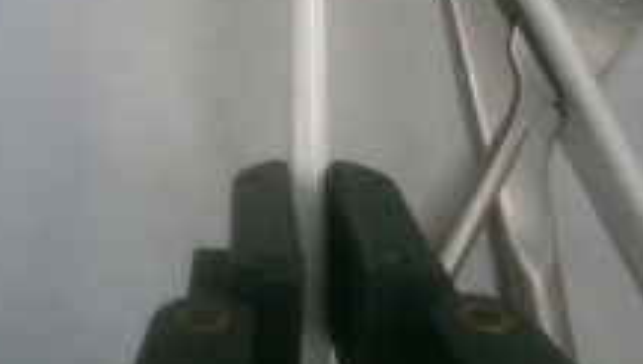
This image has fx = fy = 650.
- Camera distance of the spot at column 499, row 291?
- Around 15.1 centimeters.
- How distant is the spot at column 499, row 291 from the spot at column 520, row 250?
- Around 1.1 centimeters.
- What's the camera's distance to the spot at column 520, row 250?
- Around 14.9 centimeters.
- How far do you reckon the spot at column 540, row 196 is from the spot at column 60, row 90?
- Around 11.1 centimeters.
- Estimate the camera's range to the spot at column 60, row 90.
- Around 14.0 centimeters.
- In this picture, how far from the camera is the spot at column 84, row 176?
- Around 14.0 centimeters.
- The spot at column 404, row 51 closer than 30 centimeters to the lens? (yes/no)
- Yes.
